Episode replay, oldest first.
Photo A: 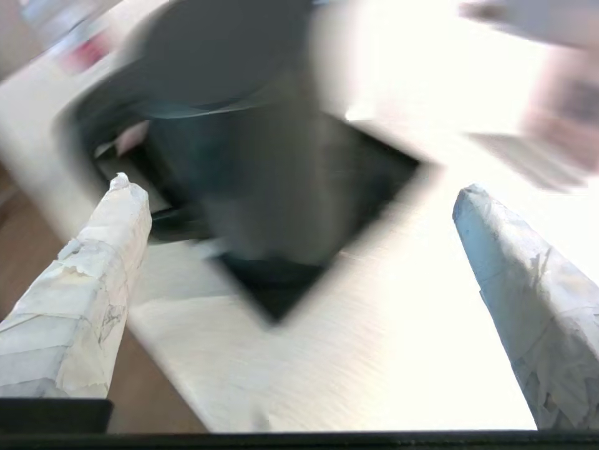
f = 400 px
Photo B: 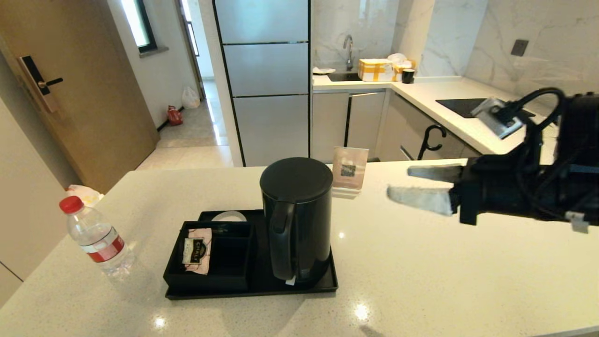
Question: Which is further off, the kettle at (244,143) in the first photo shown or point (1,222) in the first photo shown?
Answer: Point (1,222) in the first photo shown.

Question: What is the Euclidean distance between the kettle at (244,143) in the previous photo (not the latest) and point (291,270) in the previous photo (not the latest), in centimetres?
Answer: 16.8 centimeters.

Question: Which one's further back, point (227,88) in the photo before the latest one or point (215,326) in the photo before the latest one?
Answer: Point (215,326) in the photo before the latest one.

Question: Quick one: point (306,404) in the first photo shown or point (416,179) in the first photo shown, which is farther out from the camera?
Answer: Point (416,179) in the first photo shown.

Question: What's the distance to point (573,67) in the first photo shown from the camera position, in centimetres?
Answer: 37.7 centimeters.

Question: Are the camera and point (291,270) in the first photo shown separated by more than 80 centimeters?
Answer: No.

